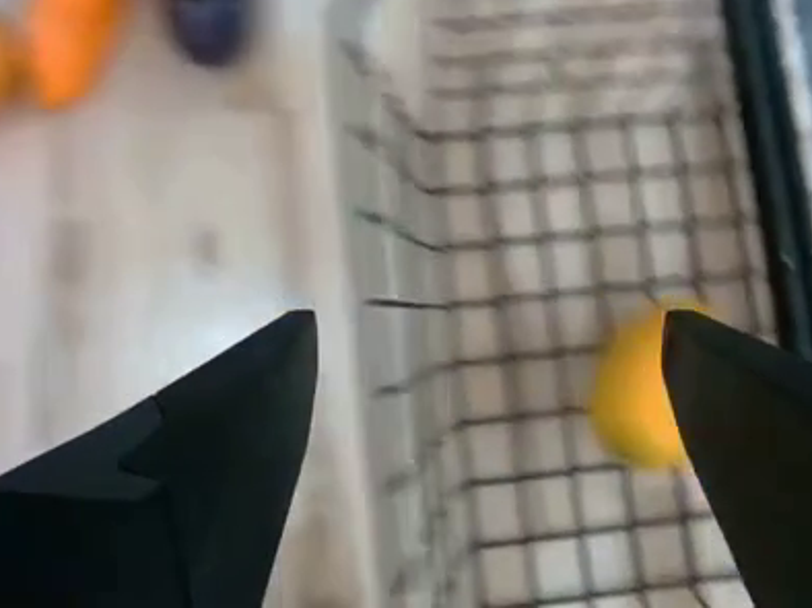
1. Advance the TCP 300 mm along its approach direction: would it remain short of the yellow fruit at (633, 415)?
Nope.
2. which direction should the robot hand go, and how much, to face the yellow fruit at (633, 415) straight on
Go 70 mm to the right and 116 mm down.
